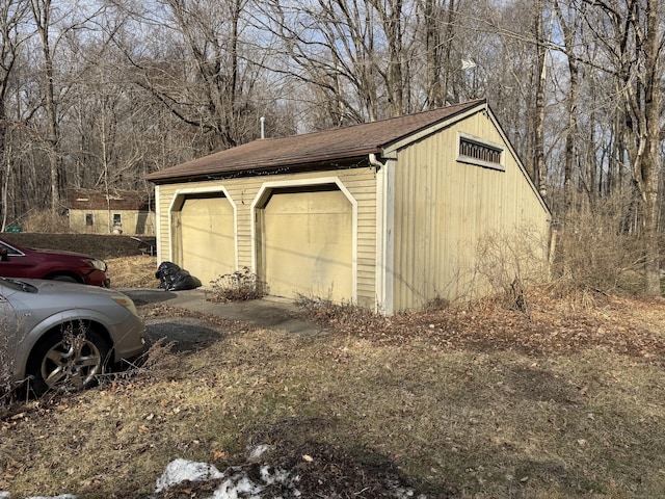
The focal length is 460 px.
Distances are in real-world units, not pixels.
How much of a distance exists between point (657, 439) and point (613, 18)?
1214 centimetres

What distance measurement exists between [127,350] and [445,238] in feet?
19.5

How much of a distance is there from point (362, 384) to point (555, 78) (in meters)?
17.5

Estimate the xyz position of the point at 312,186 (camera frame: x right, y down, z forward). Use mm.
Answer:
(-384, -1191, 8734)

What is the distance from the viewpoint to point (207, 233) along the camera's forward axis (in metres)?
11.0

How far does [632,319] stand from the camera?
303 inches

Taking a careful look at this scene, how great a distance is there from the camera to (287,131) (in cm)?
2150

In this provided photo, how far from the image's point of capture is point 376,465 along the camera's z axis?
3.06 m

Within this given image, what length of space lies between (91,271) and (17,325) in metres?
4.75

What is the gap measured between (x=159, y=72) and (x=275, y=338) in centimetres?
1525

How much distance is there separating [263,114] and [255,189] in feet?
36.7

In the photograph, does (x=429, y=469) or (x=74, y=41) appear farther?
(x=74, y=41)

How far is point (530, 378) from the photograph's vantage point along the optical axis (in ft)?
16.0

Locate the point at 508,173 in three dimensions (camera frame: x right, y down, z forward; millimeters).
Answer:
(4040, -1752, 10578)

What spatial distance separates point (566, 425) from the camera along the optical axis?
3738 mm

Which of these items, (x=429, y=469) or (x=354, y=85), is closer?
(x=429, y=469)

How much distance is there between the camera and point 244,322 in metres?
7.41

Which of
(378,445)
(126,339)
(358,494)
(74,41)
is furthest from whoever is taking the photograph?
(74,41)

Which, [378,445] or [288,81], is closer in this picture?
[378,445]

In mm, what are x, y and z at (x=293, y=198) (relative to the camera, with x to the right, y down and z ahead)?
(-773, -1020, 9148)

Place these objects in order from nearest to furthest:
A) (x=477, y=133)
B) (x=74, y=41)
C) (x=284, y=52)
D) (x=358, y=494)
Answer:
(x=358, y=494) < (x=477, y=133) < (x=284, y=52) < (x=74, y=41)

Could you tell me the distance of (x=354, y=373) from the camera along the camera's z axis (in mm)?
4965

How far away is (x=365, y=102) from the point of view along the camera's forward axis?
19391 mm
